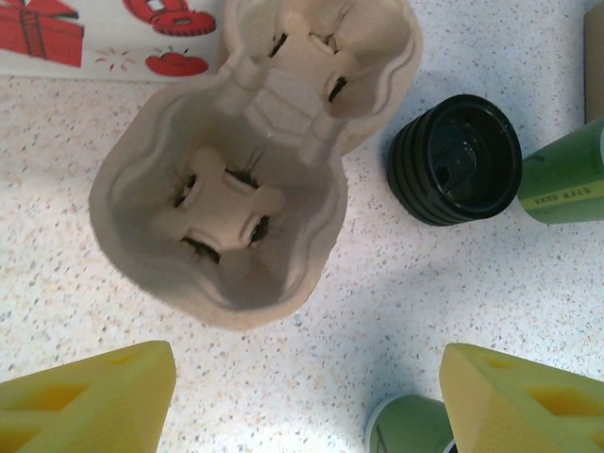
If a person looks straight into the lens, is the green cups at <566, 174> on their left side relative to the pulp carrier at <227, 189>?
yes
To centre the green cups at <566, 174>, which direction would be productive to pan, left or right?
right
